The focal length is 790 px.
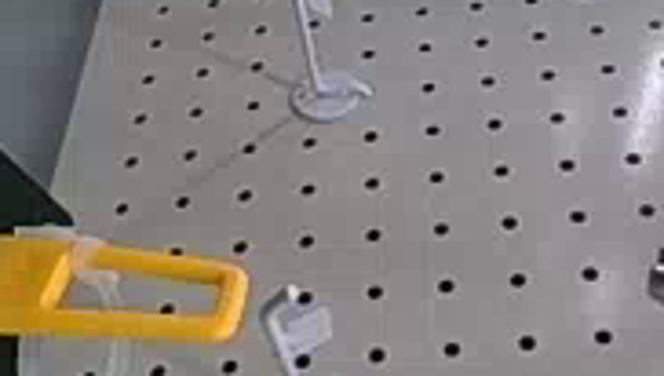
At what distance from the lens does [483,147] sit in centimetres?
35.9

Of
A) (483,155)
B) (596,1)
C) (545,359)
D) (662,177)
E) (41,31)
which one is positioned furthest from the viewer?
(41,31)

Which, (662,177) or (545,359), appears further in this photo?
(662,177)

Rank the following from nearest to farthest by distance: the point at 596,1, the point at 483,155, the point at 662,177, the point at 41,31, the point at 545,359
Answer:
the point at 545,359 → the point at 662,177 → the point at 483,155 → the point at 596,1 → the point at 41,31

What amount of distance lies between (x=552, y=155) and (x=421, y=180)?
0.060 metres

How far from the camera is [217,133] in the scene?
394mm

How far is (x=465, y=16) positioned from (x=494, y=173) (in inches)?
4.32

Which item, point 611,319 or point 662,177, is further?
point 662,177

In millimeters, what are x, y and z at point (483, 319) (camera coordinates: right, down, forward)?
(59, 52, 302)

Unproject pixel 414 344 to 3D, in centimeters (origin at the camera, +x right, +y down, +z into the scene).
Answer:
(3.2, 6.1, 30.0)

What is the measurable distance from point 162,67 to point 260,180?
10.4 cm

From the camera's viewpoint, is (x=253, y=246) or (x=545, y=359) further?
(x=253, y=246)

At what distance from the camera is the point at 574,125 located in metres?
0.359

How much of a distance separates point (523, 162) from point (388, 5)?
133mm

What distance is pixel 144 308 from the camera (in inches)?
13.10

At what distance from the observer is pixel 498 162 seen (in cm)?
35.2

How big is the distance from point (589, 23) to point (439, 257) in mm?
161

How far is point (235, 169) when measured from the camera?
0.375 m

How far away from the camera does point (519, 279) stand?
31.3 cm

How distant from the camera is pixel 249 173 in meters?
0.372

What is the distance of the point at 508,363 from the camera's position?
28.8 cm

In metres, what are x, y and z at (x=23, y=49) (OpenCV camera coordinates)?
(-0.190, -0.084, 0.517)

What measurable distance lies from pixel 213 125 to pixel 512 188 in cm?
14.9
